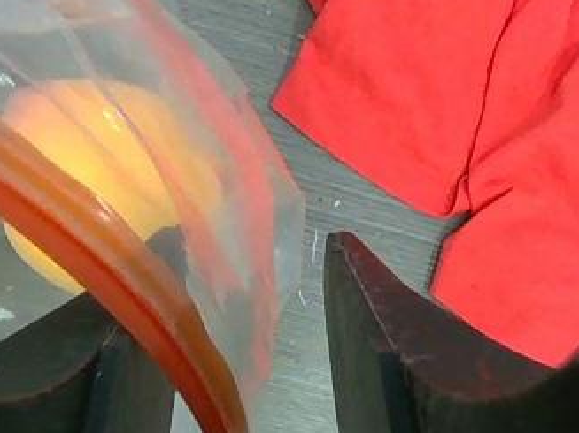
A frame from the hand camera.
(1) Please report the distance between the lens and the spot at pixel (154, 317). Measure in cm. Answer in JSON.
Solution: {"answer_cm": 9.8}
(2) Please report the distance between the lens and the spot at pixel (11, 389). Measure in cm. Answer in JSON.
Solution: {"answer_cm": 6.8}
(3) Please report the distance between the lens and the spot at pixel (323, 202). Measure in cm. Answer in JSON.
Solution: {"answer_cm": 35.8}
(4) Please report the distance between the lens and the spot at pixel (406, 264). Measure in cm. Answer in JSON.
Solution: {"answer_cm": 36.4}
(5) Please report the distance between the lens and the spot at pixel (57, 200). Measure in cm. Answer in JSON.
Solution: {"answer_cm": 8.9}
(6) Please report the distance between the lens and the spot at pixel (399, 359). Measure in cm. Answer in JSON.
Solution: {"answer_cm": 8.1}
